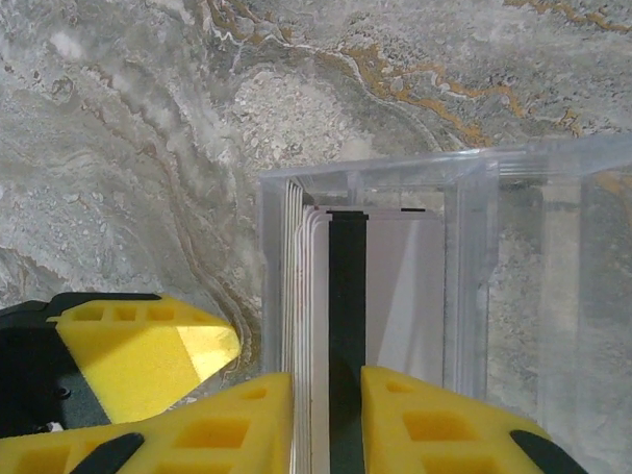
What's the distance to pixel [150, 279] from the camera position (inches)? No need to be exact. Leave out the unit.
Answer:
8
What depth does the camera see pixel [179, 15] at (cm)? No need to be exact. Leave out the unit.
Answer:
20
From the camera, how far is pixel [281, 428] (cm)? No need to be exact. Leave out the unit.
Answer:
8
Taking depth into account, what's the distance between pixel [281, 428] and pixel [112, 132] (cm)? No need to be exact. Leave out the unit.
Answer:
20
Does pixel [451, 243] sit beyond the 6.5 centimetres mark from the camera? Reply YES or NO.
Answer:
YES.
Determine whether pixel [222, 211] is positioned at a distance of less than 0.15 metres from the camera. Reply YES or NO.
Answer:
NO.
